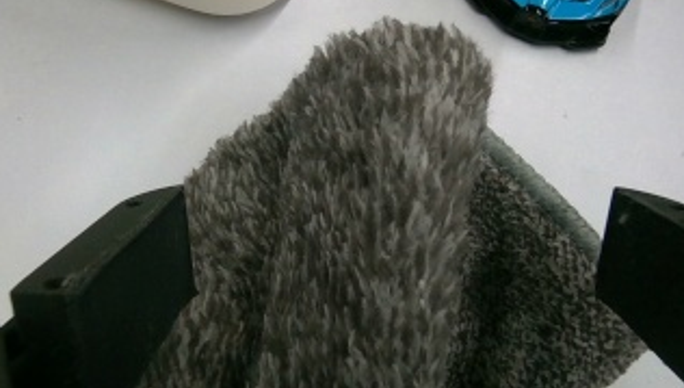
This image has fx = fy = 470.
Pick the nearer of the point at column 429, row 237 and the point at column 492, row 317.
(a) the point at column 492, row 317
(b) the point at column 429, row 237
(b)

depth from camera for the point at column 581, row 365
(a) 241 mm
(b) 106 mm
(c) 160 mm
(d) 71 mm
(b)

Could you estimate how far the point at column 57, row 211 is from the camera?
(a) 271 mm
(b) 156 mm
(b)

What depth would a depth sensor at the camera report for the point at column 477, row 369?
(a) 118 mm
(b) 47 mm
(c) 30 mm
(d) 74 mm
(a)

